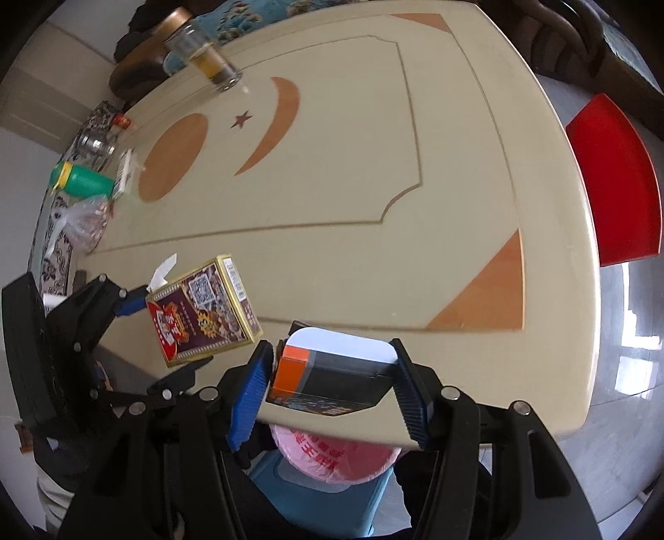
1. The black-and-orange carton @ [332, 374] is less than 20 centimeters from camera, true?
yes
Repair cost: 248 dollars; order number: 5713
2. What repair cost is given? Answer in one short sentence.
The repair cost is 248 dollars.
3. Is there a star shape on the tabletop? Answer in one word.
Yes
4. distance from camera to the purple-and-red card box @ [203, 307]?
around 15.1 centimeters
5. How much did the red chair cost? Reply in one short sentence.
I can't tell the chair's price from the photo.
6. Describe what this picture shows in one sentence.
Black grippers with blue pads hold small boxes at the edge of a cream table with tan shapes on it, with a bottle and other small items along the side and a red chair nearby.
